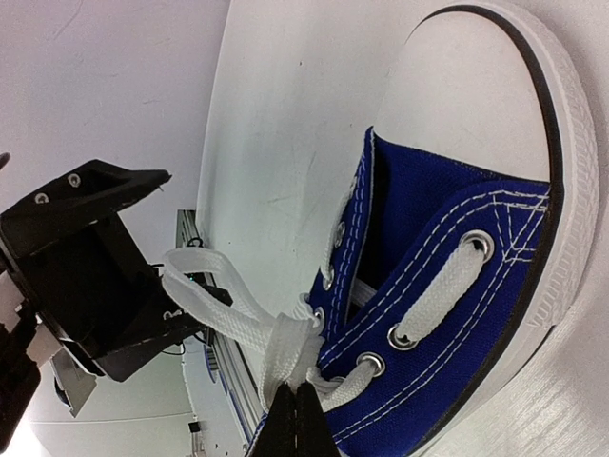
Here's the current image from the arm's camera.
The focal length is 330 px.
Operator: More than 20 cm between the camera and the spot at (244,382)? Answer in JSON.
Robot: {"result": true}
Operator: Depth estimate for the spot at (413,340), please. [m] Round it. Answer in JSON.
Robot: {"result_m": 0.09}
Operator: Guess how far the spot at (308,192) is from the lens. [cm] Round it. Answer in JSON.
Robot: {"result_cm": 24}
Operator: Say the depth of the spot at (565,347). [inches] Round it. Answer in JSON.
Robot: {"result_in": 3}
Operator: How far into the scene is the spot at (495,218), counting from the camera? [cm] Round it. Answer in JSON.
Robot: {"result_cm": 7}
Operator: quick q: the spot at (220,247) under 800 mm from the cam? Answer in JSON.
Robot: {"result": true}
